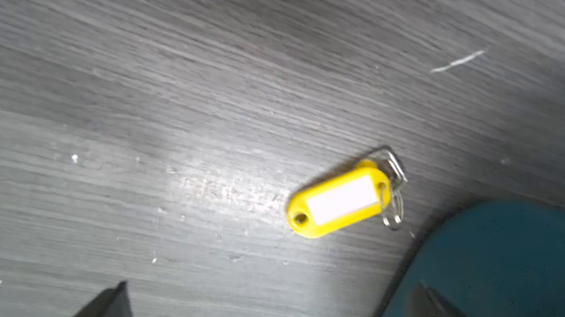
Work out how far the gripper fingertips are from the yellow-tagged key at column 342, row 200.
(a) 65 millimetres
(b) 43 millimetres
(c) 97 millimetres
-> a
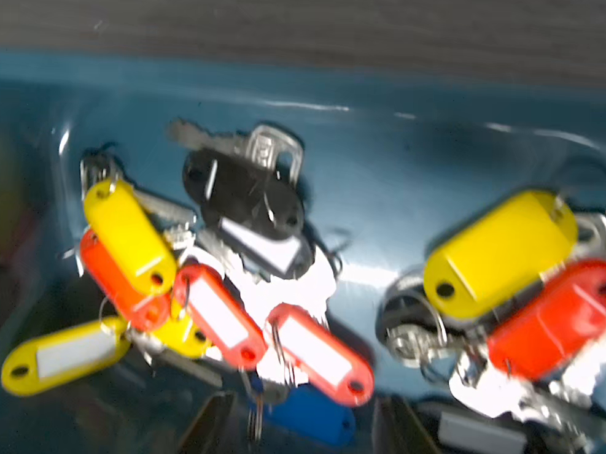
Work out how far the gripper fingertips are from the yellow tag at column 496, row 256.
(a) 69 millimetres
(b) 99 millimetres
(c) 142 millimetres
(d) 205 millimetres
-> a
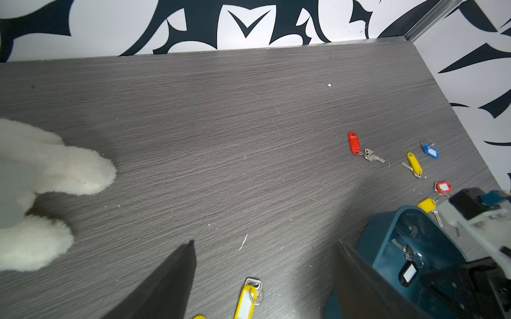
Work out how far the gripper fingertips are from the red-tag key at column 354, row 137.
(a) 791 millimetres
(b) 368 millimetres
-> b
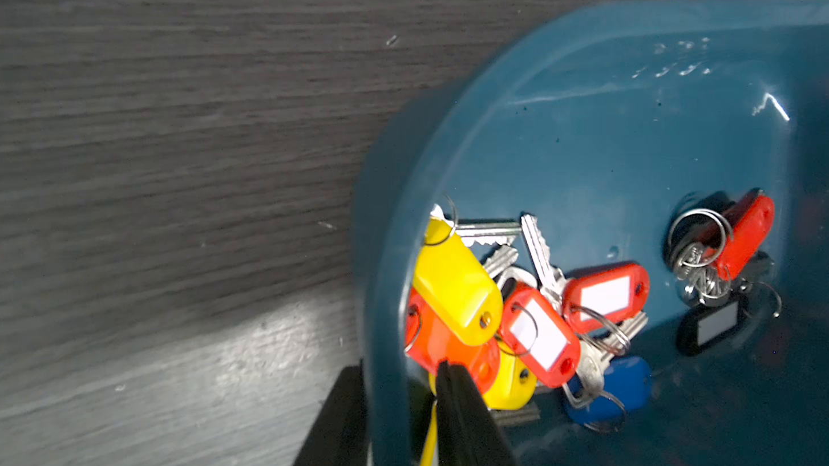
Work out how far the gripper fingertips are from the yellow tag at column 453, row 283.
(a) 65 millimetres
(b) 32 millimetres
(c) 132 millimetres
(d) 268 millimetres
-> b
